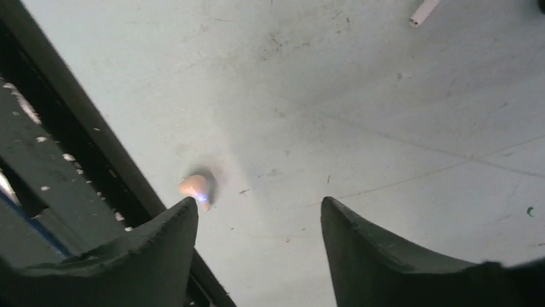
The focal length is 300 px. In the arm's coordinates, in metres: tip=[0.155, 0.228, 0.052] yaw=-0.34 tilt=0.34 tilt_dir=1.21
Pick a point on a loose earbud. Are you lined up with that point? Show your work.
Loose earbud: pixel (195, 186)
Spot straight below the gripper: (257, 155)
Error right in the image ≈ -0.041 m
Error up in the image ≈ -0.019 m
Image right, in the arm's axes = (cos(yaw), sin(yaw)) = (cos(-0.34), sin(-0.34)) = (0.943, -0.333)
Image up, in the arm's axes = (-sin(yaw), cos(yaw)) = (0.333, 0.943)
Move = error right × image right + error up × image up = -0.041 × (0.943, -0.333) + (-0.019) × (0.333, 0.943) = (-0.045, -0.004) m
New position = tip + move = (0.155, 0.228) + (-0.045, -0.004) = (0.110, 0.224) m
Length of the move = √((-0.045)² + (-0.004)²) = 0.045 m
Lined up (within 0.02 m)? 0.045 ≥ 0.02, so no
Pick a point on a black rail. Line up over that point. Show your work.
Black rail: pixel (45, 138)
Spot straight below the gripper: (257, 155)
Error right in the image ≈ -0.127 m
Error up in the image ≈ 0.017 m
Image right, in the arm's axes = (cos(yaw), sin(yaw)) = (cos(-0.34), sin(-0.34)) = (0.943, -0.333)
Image up, in the arm's axes = (-sin(yaw), cos(yaw)) = (0.333, 0.943)
Move = error right × image right + error up × image up = -0.127 × (0.943, -0.333) + 0.017 × (0.333, 0.943) = (-0.114, 0.058) m
New position = tip + move = (0.155, 0.228) + (-0.114, 0.058) = (0.041, 0.286) m
Length of the move = √((-0.114)² + 0.058²) = 0.128 m
Lined up before moving (within 0.02 m)? 0.128 ≥ 0.02, so no
